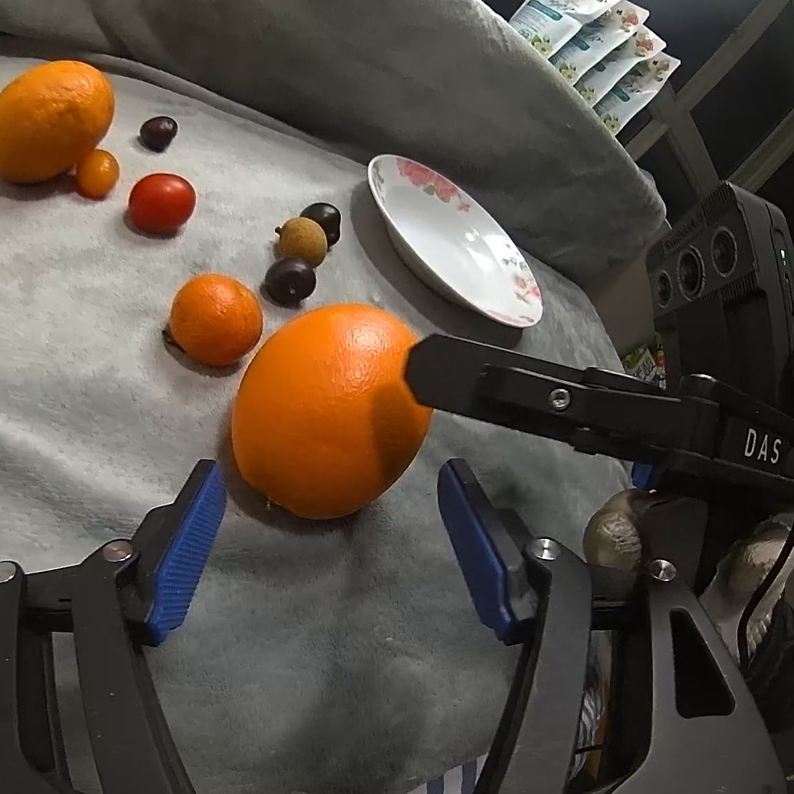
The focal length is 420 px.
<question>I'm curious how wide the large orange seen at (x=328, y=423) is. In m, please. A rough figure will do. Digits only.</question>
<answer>0.06</answer>
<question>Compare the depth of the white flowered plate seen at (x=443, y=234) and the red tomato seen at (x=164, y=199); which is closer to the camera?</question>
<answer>red tomato</answer>
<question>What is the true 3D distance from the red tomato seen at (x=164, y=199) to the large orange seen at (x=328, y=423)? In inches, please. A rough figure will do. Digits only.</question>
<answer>5</answer>
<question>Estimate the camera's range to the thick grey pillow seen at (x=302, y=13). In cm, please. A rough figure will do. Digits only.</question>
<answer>24</answer>
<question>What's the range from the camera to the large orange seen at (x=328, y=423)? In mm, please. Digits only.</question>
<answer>116</answer>
